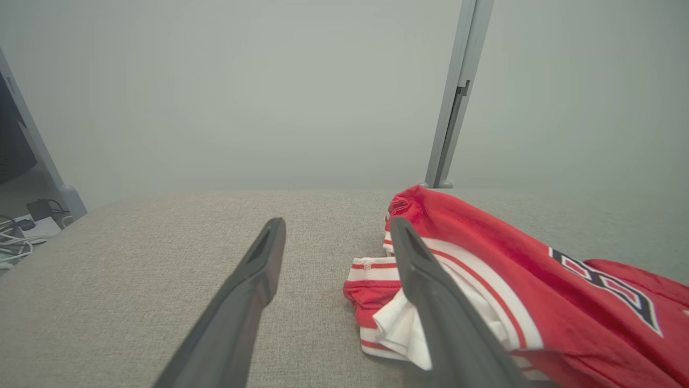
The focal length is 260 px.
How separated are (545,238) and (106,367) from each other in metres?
0.427

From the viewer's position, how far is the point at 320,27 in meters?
0.538

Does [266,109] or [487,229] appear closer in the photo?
[487,229]

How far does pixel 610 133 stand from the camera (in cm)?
69.6

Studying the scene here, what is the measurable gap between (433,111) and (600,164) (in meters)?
0.554

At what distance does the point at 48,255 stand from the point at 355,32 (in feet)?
2.007

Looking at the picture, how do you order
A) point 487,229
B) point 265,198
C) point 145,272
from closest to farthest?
point 487,229 < point 145,272 < point 265,198

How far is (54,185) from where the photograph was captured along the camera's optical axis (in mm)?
674

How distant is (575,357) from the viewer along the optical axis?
0.138 m

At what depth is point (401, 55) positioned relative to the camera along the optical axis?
575mm

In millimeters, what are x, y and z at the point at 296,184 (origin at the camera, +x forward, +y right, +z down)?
(716, -127, -63)

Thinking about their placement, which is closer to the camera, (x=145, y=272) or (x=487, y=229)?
(x=487, y=229)

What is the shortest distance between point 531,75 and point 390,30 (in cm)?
36.0

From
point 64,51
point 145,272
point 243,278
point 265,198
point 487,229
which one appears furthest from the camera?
point 64,51

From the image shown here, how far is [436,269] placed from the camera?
7.8 cm

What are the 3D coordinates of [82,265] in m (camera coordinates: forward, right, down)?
(0.259, -0.266, 0.060)

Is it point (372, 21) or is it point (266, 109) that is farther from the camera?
point (266, 109)

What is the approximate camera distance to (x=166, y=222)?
328 millimetres

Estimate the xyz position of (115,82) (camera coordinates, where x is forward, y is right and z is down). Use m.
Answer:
(0.559, -0.503, -0.276)

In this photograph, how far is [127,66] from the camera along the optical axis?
1.793 ft

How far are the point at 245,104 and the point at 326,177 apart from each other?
0.863 ft

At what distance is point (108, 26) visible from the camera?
0.505m

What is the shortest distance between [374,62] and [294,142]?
26.2cm
